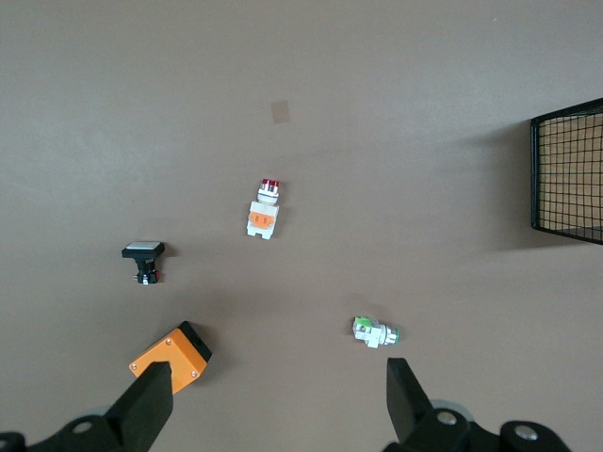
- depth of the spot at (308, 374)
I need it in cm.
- 57.2 cm
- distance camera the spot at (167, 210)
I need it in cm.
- 53.9 cm
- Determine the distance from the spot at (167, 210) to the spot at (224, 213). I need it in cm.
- 8.6 cm
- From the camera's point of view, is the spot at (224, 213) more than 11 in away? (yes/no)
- Yes
